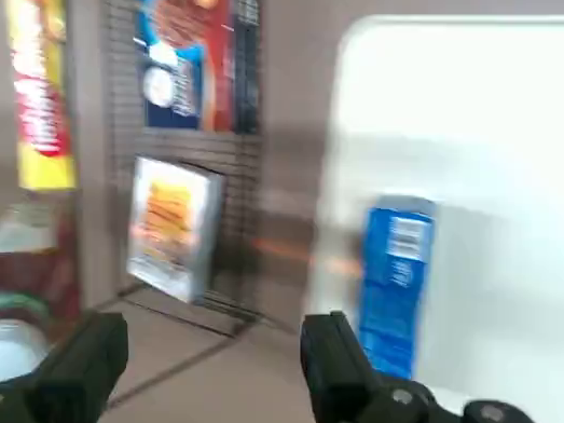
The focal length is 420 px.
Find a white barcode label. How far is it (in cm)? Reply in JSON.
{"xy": [407, 232], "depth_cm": 34.9}
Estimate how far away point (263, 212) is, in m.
0.485
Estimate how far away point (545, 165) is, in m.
0.343
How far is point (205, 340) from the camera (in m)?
0.562
